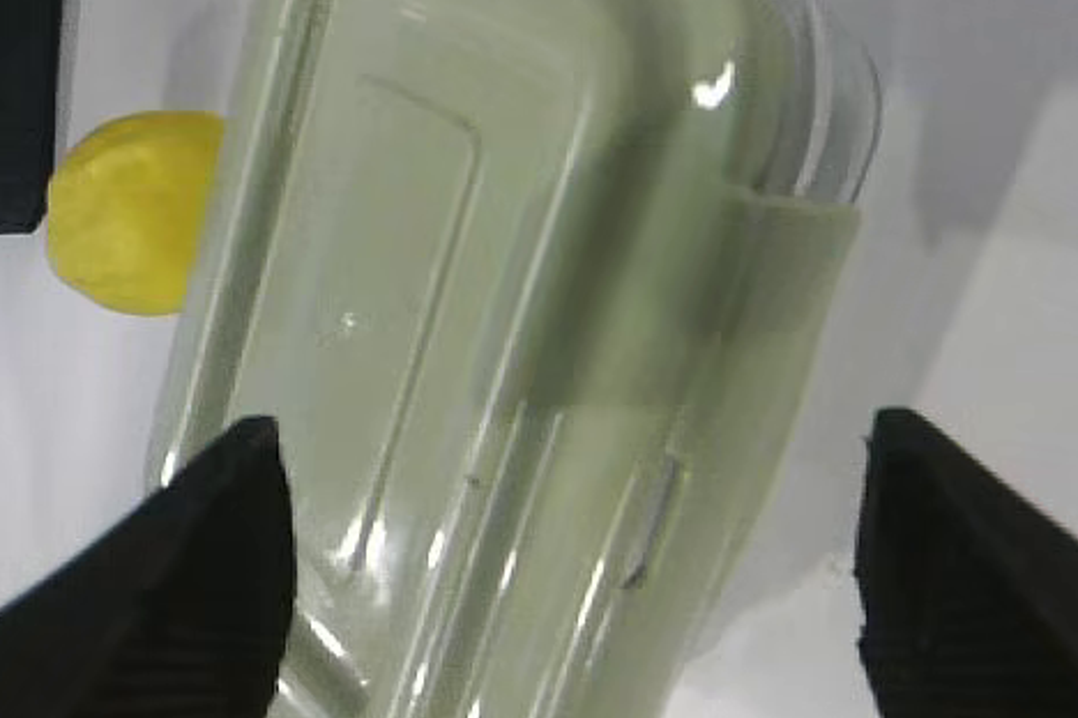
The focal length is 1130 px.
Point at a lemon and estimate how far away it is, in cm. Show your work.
Position in the image: (130, 192)
Opposite edges: (101, 304), (147, 114)
Size in pixels = √((147 - 101)² + (304 - 114)²) = 195 px
True size ≈ 4.5 cm
Depth = focal length · true size / size in pixels = 1130 · 4.5 / 195 = 26.1 cm
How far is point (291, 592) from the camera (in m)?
0.120
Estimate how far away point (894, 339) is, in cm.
17.7
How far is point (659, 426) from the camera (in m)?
0.135
